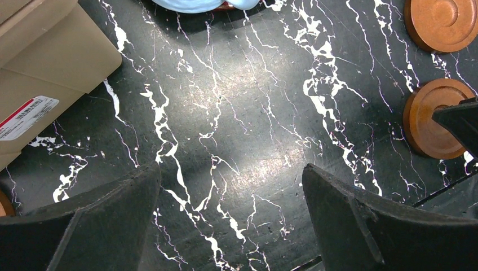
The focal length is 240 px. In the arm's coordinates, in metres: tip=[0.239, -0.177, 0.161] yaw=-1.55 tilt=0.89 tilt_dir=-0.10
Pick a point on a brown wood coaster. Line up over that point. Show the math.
Brown wood coaster: pixel (432, 141)
Spot straight below the gripper: (214, 152)
Offset right in the picture ≈ 0.290 m
Offset up in the picture ≈ 0.015 m
Picture right, in the arm's axes = (cos(yaw), sin(yaw)) = (cos(-1.55), sin(-1.55)) = (0.021, -1.000)
Picture up, in the arm's axes = (-sin(yaw), cos(yaw)) = (1.000, 0.021)
Move = offset right × picture right + offset up × picture up = 0.290 × (0.021, -1.000) + 0.015 × (1.000, 0.021) = (0.021, -0.290) m
New position = tip + move = (0.239, -0.177) + (0.021, -0.290) = (0.260, -0.467) m
Distance to move = √(0.021² + (-0.290)²) = 0.291 m
Lined up before moving (within 0.02 m)? 0.291 ≥ 0.02, so no
